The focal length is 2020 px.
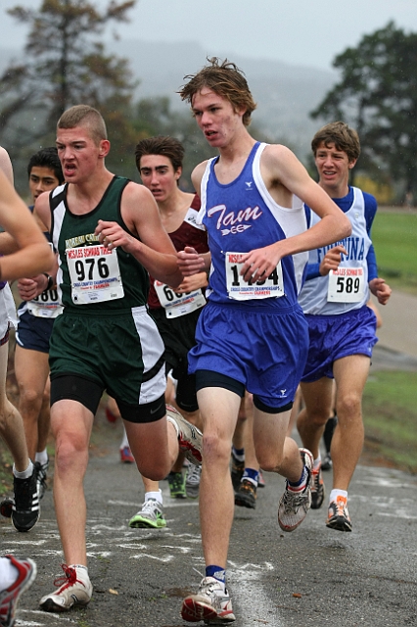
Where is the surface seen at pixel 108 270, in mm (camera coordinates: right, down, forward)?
(-491, -208, 9891)

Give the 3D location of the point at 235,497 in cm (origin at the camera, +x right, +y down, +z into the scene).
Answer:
(20, 133, 1469)

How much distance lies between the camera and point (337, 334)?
13.4 metres

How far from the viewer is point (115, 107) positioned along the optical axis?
30484 millimetres

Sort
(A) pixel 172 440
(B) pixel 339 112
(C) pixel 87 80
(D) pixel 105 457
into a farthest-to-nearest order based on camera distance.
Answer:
(B) pixel 339 112
(C) pixel 87 80
(D) pixel 105 457
(A) pixel 172 440

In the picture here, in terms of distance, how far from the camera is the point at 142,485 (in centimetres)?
1744

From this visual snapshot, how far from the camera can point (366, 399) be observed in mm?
31219

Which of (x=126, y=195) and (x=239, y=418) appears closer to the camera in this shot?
(x=126, y=195)

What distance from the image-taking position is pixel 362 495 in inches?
708

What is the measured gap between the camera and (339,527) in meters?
12.1

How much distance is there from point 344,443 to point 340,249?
4.18 feet

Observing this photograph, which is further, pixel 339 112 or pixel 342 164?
pixel 339 112

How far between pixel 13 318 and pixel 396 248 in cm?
6844

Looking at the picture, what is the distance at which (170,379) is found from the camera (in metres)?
15.8

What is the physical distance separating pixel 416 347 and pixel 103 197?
113 feet

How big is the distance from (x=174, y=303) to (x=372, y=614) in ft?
18.7

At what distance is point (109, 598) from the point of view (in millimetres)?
9039

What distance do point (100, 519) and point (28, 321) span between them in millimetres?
1616

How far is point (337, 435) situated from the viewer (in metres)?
13.1

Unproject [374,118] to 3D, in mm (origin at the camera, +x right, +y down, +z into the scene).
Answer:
(5155, -6068, 62812)

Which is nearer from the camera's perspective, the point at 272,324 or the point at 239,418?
the point at 272,324

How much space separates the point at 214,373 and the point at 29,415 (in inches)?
182

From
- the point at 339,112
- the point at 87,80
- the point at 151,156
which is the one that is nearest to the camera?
the point at 151,156
